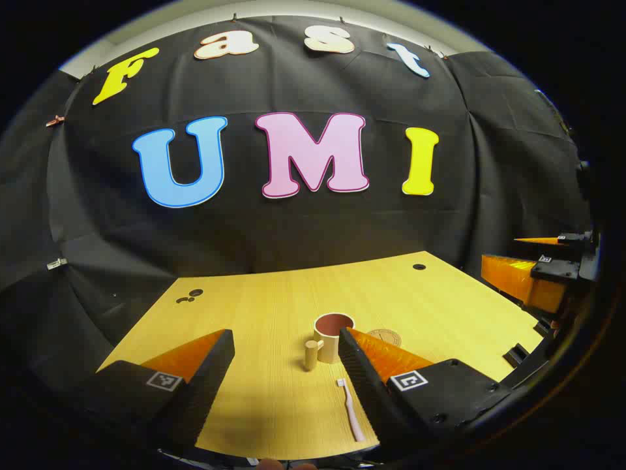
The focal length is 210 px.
please estimate depth for the desk @ <274, 307>
(Unit: mm)
Answer: 542 millimetres.
I'm wondering how far the desk @ <274, 307> is from the point at <422, 287>. (Unit: mm)
Answer: 465 millimetres.
Need the closer of the point at <241, 278> and the point at <285, 87> to the camera.
Answer: The point at <285, 87>.
